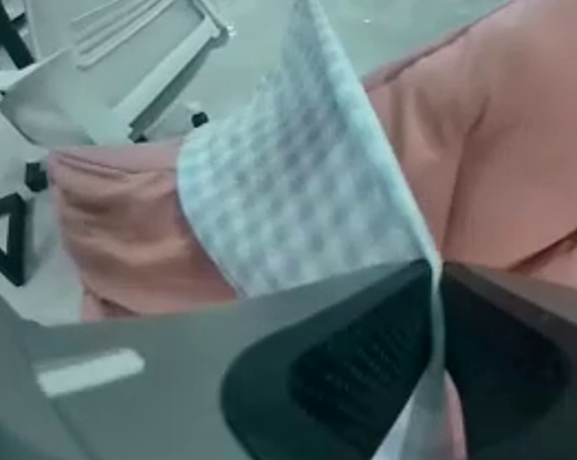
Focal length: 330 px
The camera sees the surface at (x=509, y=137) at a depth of 18.1 centimetres.
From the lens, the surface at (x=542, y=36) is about 14.0 centimetres away.
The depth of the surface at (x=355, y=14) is 160.4 centimetres.
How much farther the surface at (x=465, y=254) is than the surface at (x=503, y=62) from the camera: 9.5 centimetres.
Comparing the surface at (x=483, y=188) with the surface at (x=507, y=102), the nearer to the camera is the surface at (x=507, y=102).
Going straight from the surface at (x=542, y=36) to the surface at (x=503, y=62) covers 3.3 centimetres.
